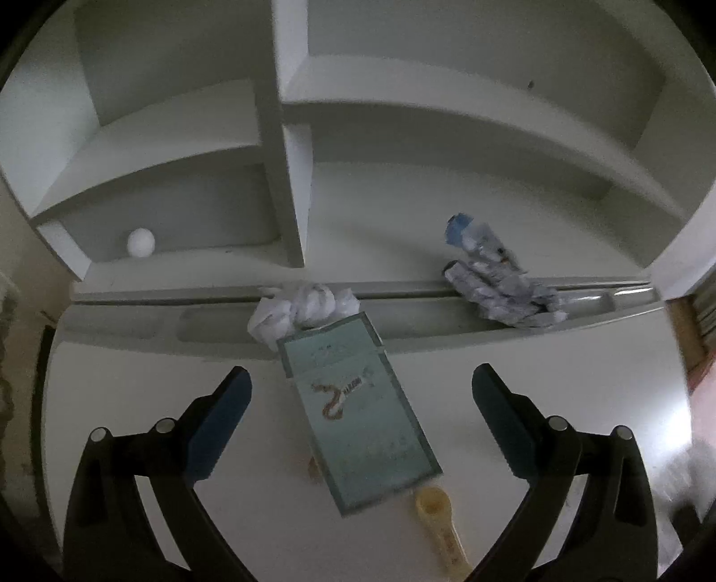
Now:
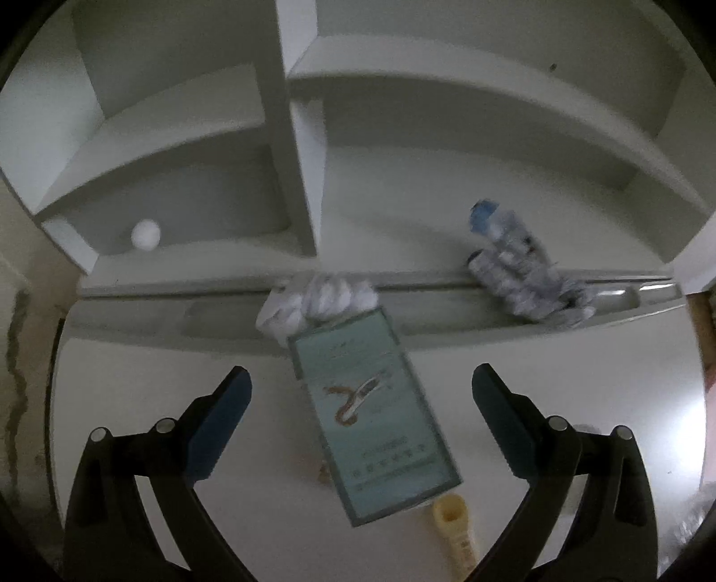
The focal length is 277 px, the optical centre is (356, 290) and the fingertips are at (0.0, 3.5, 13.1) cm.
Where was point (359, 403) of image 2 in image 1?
[344, 399]
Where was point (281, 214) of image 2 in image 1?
[271, 226]
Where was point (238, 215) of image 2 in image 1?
[230, 226]
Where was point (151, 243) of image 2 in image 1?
[146, 251]
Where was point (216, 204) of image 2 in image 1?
[210, 215]
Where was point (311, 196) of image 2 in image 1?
[299, 211]
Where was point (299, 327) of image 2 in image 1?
[287, 331]
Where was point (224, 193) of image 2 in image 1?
[218, 205]
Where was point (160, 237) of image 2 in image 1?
[154, 245]
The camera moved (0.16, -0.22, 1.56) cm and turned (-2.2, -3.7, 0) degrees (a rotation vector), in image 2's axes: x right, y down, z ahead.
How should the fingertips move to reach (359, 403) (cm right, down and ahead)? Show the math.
Same point in image 1: (344, 399)
Lens distortion: small
Corrected for the turn = (344, 399) rotated by (2.2, 3.7, 0) degrees = (362, 387)
Disparity in y = 387 − 403 = -16 px
Pixels from centre = 387 − 290 = 97 px
Depth = (focal length × move down − pixels from centre × move ahead) / disparity = (277 × (-0.22) − 97 × 1.56) / (-16) = (-60.94 − 151.32) / (-16) = -212.26 / (-16) = 13.3 cm
Right of the camera ≈ 0.1 cm
Down from the camera ≈ 5.7 cm
Offset = (right, down, depth) − fingertips = (0.1, 5.7, 13.3) − (0.0, 3.5, 13.1) = (0.1, 2.2, 0.2) cm
Between the fingers? no
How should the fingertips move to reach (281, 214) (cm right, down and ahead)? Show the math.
Same point in image 1: (271, 226)
Lens distortion: small
Corrected for the turn = (271, 226) rotated by (2.2, 3.7, 0) degrees = (290, 216)
Disparity in x = 290 − 281 = 9 px, too small to triangulate
Estimated depth ≈ 18.9 cm
Right of the camera ≈ -5.4 cm
Down from the camera ≈ -5.5 cm
Offset = (right, down, depth) − fingertips = (-5.4, -5.5, 18.9) − (0.0, 3.5, 13.1) = (-5.4, -9.0, 5.8) cm
Between the fingers? no
